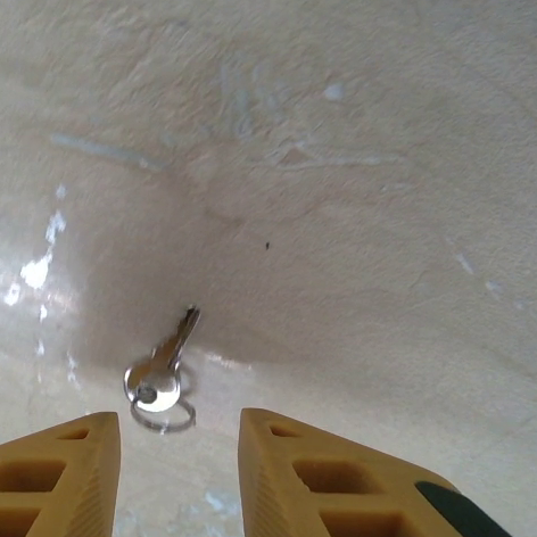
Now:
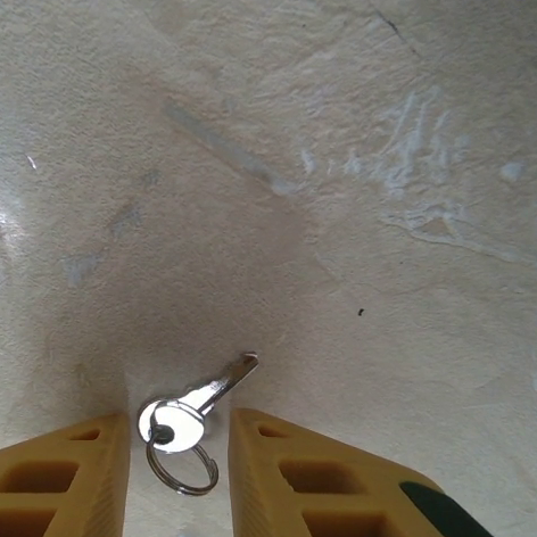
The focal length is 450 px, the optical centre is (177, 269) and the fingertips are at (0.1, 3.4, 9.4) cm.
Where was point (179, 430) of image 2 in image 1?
[160, 389]
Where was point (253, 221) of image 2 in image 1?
[147, 198]
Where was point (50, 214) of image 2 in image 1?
[3, 238]
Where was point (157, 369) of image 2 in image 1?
[124, 339]
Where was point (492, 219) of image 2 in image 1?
[339, 134]
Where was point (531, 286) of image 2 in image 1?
[408, 179]
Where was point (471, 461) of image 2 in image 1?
[445, 360]
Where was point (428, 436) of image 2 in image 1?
[389, 344]
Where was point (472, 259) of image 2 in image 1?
[341, 173]
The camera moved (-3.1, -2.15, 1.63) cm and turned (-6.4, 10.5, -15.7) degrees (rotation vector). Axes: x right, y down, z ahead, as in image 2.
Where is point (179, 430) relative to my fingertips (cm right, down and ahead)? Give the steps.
In image 1: (160, 389)
Lens distortion: small
Without the rotation = (160, 389) rotated by (6.4, -10.5, 15.7) degrees = (53, 319)
Parallax in x = 53 − 179 = -126 px
Pixels from centre = 53 − 177 = -124 px
Depth = (focal length × move right − pixels from centre × move ahead) ÷ parallax = (450 × (-3.1) − (-124) × 1.63) ÷ (-126) = (-1395 − (-202.12)) ÷ (-126) = -1192.88 ÷ (-126) = 9.5 cm
Right of the camera = (x − centre x) × depth ÷ focal length = (179 − 177) × 9.5 ÷ 450 = 0.0 cm
Down from the camera = (y − centre y) × depth ÷ focal length = (430 − 269) × 9.5 ÷ 450 = 3.4 cm
From the fingertips = (right, down, depth) − fingertips = (0.0, 3.4, 9.5) − (0.1, 3.4, 9.4) = (-0.1, 0.0, 0.1) cm
Between the fingers? yes
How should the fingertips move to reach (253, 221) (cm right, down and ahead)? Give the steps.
In image 1: (147, 198)
Lens distortion: small
Without the rotation = (147, 198) rotated by (6.4, -10.5, 15.7) degrees = (90, 126)
Parallax in x = 90 − 253 = -163 px
Pixels from centre = 90 − 177 = -87 px
Depth = (focal length × move right − pixels from centre × move ahead) ÷ parallax = (450 × (-3.1) − (-87) × 1.63) ÷ (-163) = (-1395 − (-141.81)) ÷ (-163) = -1253.19 ÷ (-163) = 7.7 cm
Right of the camera = (x − centre x) × depth ÷ focal length = (253 − 177) × 7.7 ÷ 450 = 1.3 cm
Down from the camera = (y − centre y) × depth ÷ focal length = (221 − 269) × 7.7 ÷ 450 = -0.8 cm
From the fingertips = (right, down, depth) − fingertips = (1.3, -0.8, 7.7) − (0.1, 3.4, 9.4) = (1.2, -4.2, -1.7) cm
Between the fingers? no
